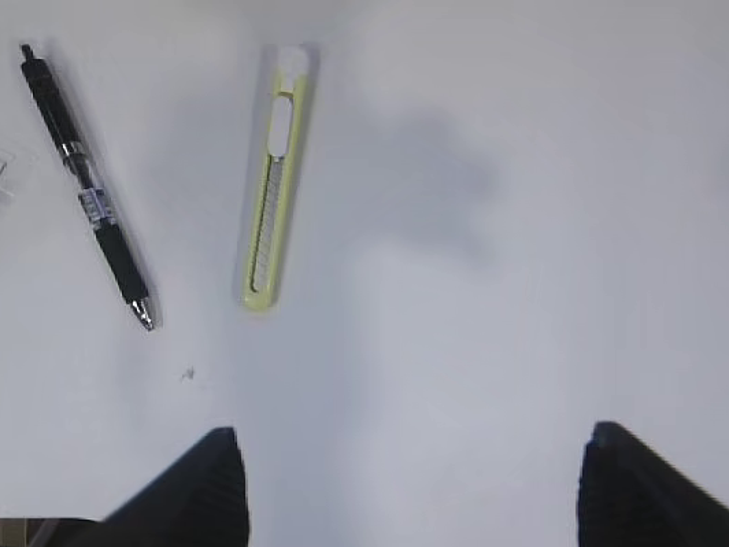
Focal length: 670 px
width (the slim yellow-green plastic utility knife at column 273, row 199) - 0.6 in.
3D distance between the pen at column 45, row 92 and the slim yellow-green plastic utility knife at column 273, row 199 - 4.5 in.
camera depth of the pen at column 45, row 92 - 12.5 in.
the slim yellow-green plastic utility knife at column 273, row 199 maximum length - 5.0 in.
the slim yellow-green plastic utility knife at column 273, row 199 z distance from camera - 12.8 in.
